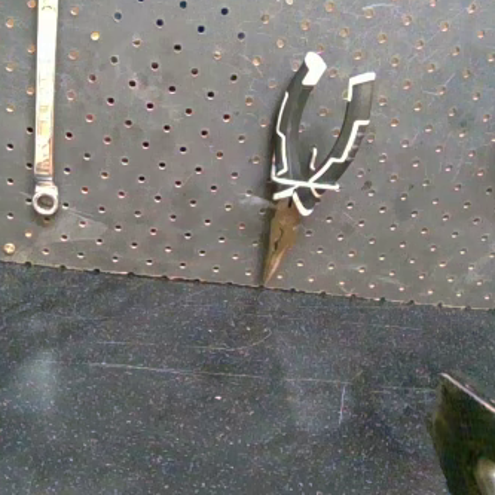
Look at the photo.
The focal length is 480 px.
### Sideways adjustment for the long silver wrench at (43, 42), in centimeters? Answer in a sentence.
Lining my fingers up with the long silver wrench at (43, 42) takes a sideways move of 10.4 centimeters left.

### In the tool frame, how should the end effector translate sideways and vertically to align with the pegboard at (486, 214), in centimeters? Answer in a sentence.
Aligning the claw with the pegboard at (486, 214) in the gripper's frame takes 21.1 centimeters right and 7.9 centimeters down.

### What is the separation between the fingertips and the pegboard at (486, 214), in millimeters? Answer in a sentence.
Distance from the claw tips to the pegboard at (486, 214) is estimated at 356 millimeters.

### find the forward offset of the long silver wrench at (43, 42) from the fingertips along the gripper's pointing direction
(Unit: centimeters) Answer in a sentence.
Along the gripper's pointing direction, the long silver wrench at (43, 42) lies ahead of the fingertips by 23.9 centimeters.

